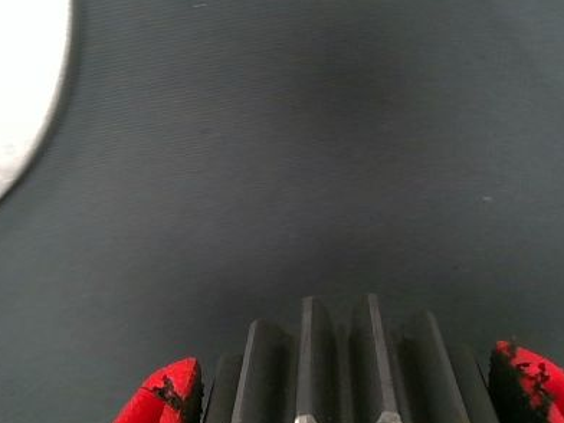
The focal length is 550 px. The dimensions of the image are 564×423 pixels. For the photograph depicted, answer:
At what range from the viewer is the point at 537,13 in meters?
0.119

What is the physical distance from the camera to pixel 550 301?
14.9cm

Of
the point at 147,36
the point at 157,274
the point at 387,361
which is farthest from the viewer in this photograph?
the point at 157,274

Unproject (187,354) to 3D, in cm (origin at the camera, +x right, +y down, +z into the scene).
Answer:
(-2.6, 4.0, 15.4)

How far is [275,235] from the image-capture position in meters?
0.141

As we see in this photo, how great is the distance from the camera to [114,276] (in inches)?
5.68

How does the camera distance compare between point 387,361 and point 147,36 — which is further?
point 147,36

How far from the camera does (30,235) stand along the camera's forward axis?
13.7 centimetres

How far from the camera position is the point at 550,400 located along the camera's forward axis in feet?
0.247

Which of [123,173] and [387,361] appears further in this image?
[123,173]

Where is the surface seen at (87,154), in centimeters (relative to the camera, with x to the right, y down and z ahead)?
(-4.5, -1.3, 12.8)

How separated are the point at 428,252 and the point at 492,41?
5.4 cm

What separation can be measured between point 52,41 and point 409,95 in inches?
3.07

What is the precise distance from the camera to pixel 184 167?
5.21 inches

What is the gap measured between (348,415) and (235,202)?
0.234 feet

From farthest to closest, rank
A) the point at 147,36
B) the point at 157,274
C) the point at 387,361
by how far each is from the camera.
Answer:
the point at 157,274 → the point at 147,36 → the point at 387,361

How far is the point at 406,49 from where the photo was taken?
0.124 metres

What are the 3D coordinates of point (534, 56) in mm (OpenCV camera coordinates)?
(57, -35, 123)

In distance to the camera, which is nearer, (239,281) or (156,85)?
(156,85)

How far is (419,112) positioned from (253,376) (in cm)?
7.7

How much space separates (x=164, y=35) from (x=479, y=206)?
0.086m

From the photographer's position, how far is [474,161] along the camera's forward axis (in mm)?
135

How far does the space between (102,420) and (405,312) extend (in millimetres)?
97
